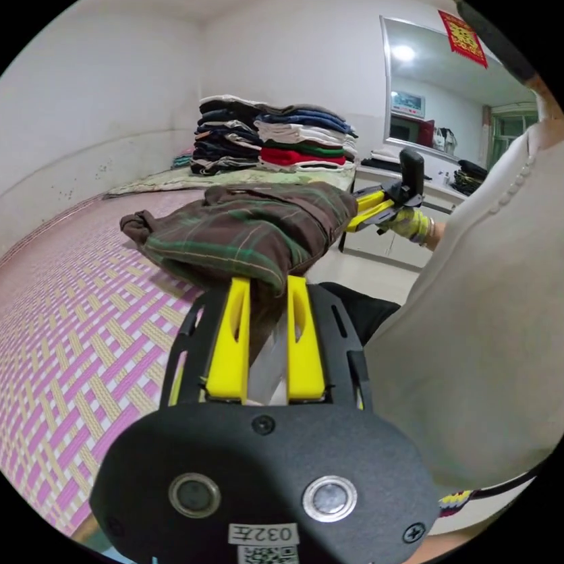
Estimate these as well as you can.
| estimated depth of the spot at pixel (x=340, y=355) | 7.4 cm |
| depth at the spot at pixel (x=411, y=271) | 146.4 cm |
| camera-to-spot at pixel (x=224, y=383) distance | 6.3 cm |
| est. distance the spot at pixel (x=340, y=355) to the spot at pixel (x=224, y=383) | 4.8 cm |
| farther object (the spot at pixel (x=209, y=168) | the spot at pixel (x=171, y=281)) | The spot at pixel (x=209, y=168) |
